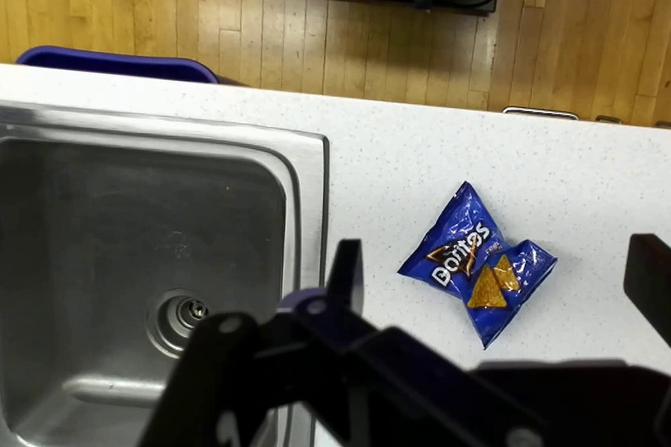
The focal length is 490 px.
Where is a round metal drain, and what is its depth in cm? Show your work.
Pixel: (178, 310)
Edges: (155, 345), (192, 293)
Size in pixels = sqrt((192 - 155)**2 + (345 - 293)**2) = 64 px
Real size ~ 9.8 cm
Depth = focal length * real size / size in pixels = 490 * 9.8 / 64 = 75.0 cm
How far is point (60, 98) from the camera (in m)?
0.542
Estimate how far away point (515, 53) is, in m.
1.352
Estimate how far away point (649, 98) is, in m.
1.371
